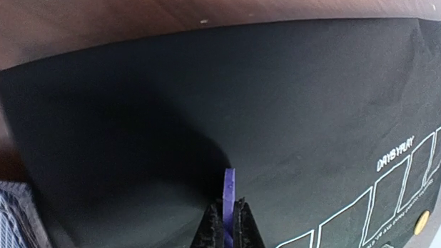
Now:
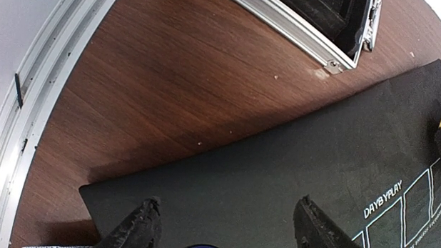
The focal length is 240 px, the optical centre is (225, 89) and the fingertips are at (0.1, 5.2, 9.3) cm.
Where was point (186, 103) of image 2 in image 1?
out of view
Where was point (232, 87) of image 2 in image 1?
out of view
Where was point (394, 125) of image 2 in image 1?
[419, 70]
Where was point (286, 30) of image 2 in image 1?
out of view
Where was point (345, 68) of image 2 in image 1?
out of view
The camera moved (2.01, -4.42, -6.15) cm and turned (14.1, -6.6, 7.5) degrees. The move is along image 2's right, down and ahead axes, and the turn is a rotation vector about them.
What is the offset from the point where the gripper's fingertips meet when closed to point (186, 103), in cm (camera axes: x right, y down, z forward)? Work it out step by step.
Same point in image 1: out of view, so can't triangulate
Depth ≈ 17.9 cm
Right of the camera = (x - centre x) * depth / focal length = (186 - 225) * 17.9 / 240 = -2.9 cm
Down from the camera = (y - centre y) * depth / focal length = (103 - 89) * 17.9 / 240 = 1.0 cm
Offset = (right, down, depth) - fingertips = (-2.9, 1.0, 17.9) - (0.1, 5.2, 9.3) = (-3.0, -4.2, 8.6) cm
Would closing now pinch that exact spot? no
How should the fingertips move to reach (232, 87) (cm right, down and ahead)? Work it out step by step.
Same point in image 1: out of view, so can't triangulate
Depth ≈ 19.2 cm
Right of the camera = (x - centre x) * depth / focal length = (232 - 225) * 19.2 / 240 = 0.6 cm
Down from the camera = (y - centre y) * depth / focal length = (87 - 89) * 19.2 / 240 = -0.2 cm
Offset = (right, down, depth) - fingertips = (0.6, -0.2, 19.2) - (0.1, 5.2, 9.3) = (0.5, -5.4, 9.9) cm
Would closing now pinch that exact spot? no
